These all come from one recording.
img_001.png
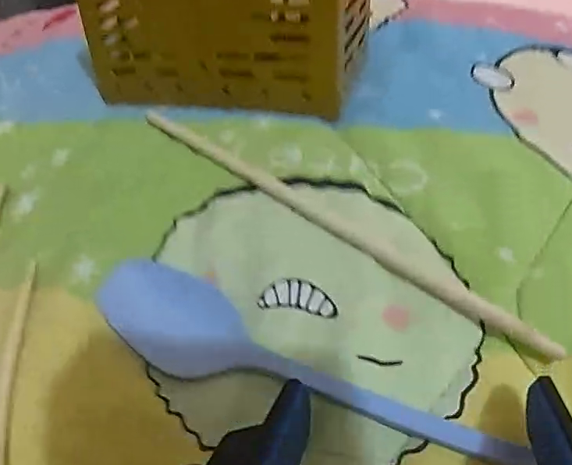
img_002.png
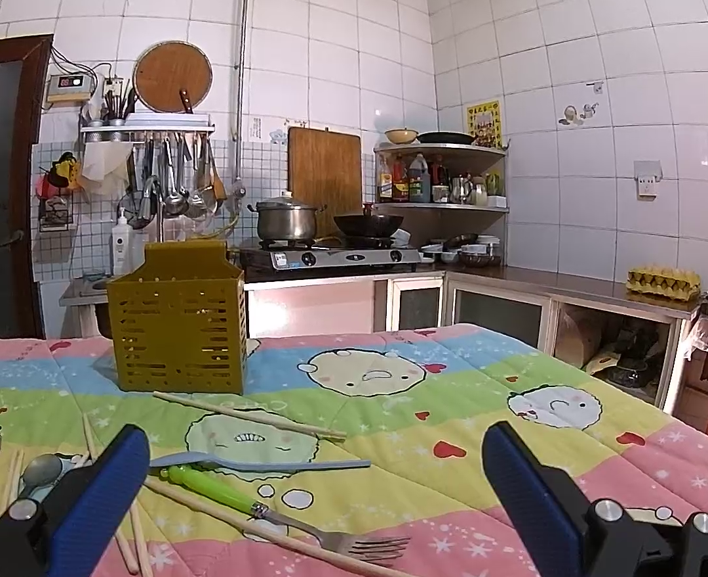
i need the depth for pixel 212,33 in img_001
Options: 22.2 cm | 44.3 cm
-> 22.2 cm
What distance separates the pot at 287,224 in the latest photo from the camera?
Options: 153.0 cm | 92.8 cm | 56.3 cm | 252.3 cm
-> 153.0 cm
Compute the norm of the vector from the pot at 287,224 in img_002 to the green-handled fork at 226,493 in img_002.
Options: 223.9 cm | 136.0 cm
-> 136.0 cm
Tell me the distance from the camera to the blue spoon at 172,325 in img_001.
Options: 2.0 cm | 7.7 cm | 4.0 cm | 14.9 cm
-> 14.9 cm
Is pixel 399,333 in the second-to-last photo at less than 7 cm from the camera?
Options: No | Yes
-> No
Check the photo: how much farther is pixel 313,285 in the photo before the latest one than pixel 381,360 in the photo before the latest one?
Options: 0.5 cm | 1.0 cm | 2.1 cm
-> 2.1 cm
